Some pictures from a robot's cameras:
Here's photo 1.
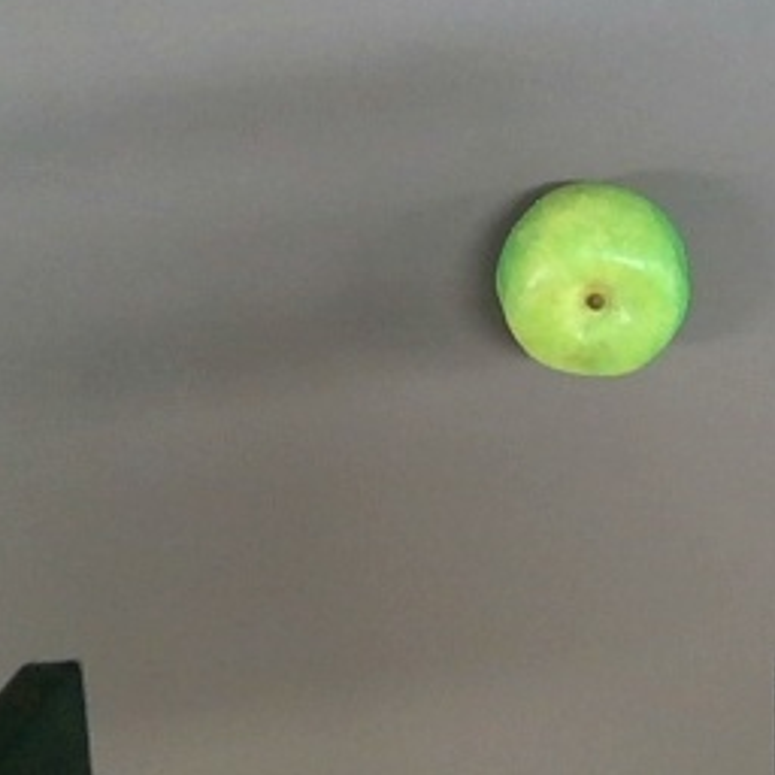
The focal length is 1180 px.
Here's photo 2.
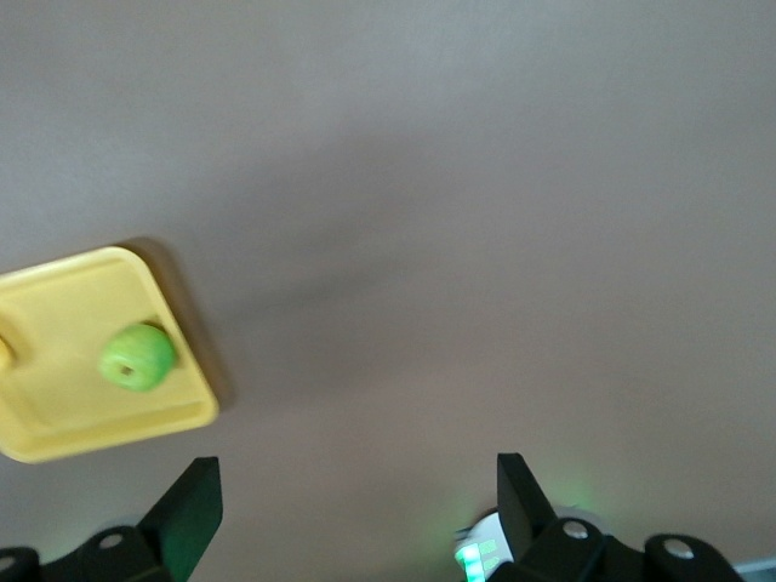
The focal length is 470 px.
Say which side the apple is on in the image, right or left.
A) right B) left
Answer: B
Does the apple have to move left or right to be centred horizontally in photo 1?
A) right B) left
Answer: B
